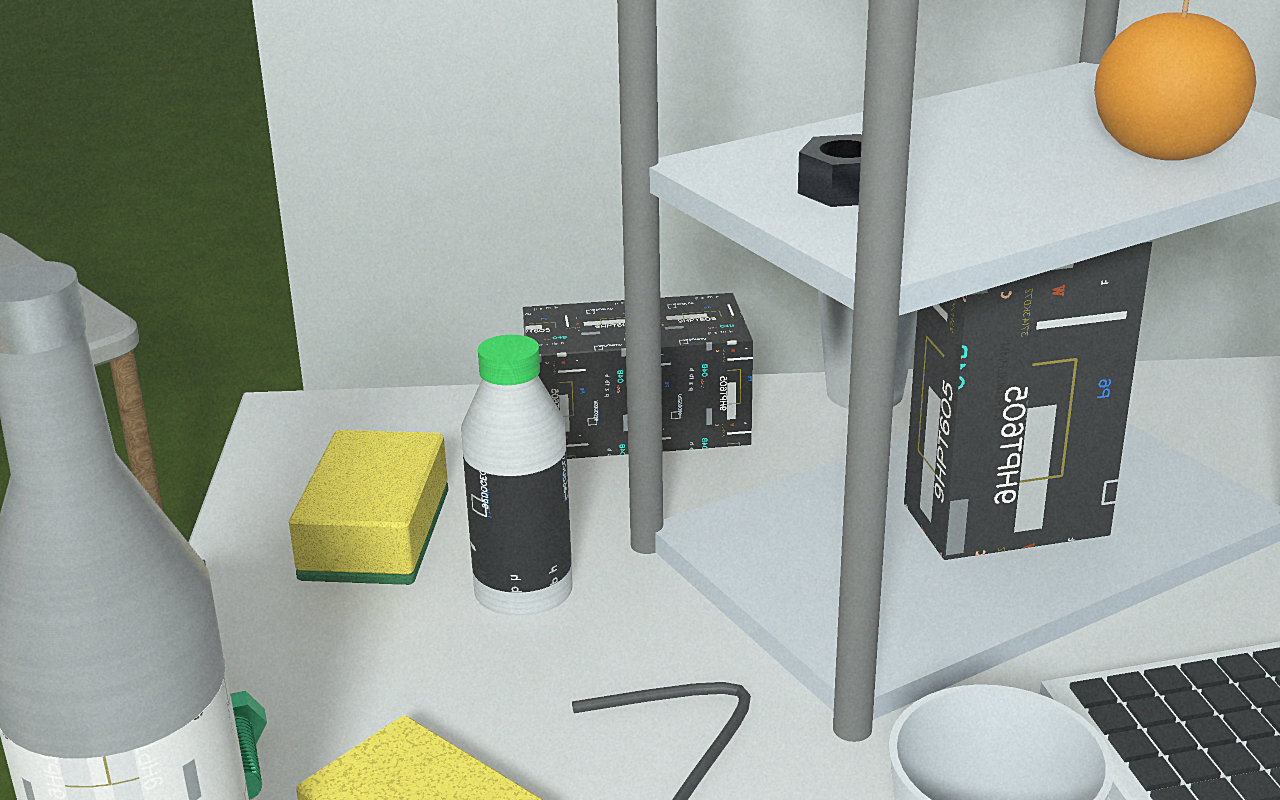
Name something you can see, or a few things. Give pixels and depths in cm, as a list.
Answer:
- sponge [370, 507]: 86.0 cm
- nut [831, 169]: 72.3 cm

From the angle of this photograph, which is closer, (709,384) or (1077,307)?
(1077,307)

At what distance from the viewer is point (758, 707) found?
76.9 centimetres

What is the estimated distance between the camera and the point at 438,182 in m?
1.260

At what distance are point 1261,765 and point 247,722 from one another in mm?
453

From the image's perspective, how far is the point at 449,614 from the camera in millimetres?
840

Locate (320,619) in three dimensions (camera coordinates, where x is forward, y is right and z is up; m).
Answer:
(0.838, -0.166, -0.114)

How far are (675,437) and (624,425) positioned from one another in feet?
0.108

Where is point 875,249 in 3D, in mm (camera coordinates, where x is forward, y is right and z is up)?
(630, 92, 59)

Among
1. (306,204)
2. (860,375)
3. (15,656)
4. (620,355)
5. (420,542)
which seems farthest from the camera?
(306,204)

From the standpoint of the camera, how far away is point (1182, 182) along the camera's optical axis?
2.462 feet

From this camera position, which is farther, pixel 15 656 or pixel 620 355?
pixel 620 355

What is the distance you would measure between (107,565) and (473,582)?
36.2cm

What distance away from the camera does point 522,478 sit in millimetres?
798

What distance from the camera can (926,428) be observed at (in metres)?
0.852

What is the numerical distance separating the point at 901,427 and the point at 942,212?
30.1cm

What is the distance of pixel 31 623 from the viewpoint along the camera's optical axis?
0.502 meters

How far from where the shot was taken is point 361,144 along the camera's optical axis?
1243 mm
